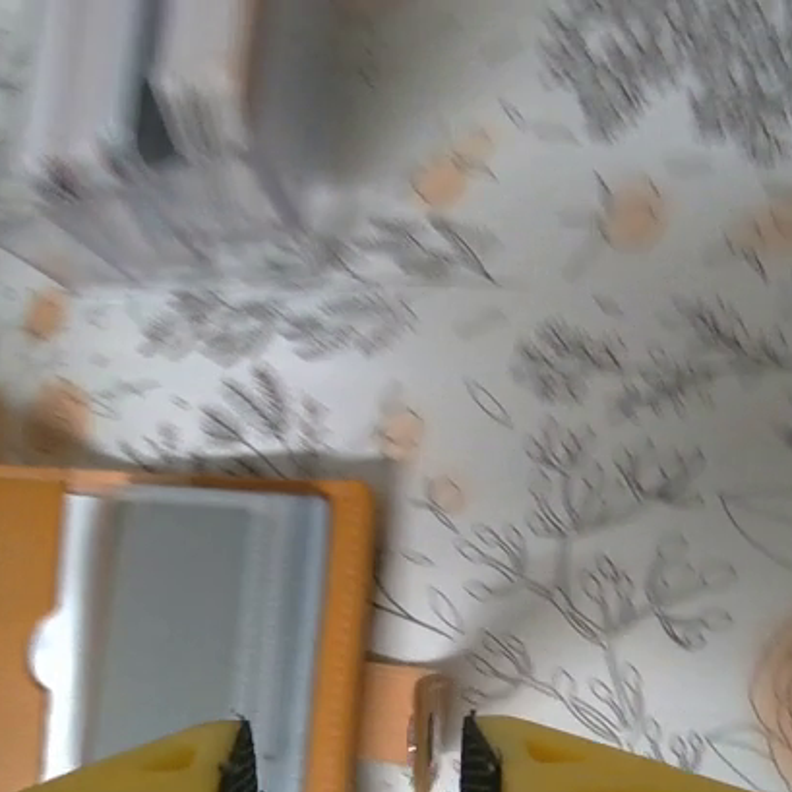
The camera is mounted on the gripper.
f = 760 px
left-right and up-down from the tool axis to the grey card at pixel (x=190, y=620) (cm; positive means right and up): (-4.1, -4.5)
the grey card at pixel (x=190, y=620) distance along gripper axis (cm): 8.7
